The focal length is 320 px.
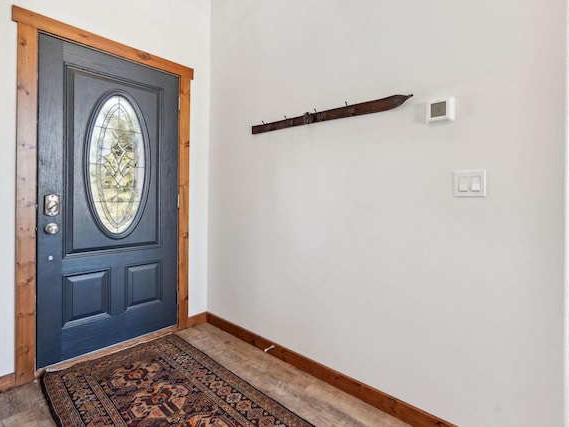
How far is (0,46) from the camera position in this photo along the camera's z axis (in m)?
1.84

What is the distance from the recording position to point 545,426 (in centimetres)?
134

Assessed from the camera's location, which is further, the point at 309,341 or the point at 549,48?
the point at 309,341

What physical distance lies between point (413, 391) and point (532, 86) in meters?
1.53

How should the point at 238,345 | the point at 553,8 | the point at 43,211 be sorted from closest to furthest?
the point at 553,8, the point at 43,211, the point at 238,345

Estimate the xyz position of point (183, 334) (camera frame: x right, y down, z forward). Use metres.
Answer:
(-0.86, 1.02, 2.71)

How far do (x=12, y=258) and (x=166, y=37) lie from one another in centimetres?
197

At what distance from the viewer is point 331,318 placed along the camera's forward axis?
2044mm

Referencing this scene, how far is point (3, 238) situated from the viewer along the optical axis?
1.88 meters

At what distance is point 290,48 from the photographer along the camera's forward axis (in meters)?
2.27

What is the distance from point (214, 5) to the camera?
2.88 m

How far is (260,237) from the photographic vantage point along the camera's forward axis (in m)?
2.50

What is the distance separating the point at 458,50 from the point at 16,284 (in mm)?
2764

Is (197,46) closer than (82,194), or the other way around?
(82,194)

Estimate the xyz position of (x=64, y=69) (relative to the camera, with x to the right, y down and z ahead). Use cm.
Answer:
(-145, -95, 210)

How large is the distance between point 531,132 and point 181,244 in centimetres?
245

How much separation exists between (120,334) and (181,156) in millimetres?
1486

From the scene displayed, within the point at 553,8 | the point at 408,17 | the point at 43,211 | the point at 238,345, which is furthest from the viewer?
the point at 238,345

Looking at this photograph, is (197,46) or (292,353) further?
(197,46)

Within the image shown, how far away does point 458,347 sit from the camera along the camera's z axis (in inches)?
61.1

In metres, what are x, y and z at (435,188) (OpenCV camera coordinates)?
(0.74, -0.12, 1.61)

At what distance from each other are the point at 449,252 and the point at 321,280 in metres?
0.80

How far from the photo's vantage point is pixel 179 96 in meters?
2.71
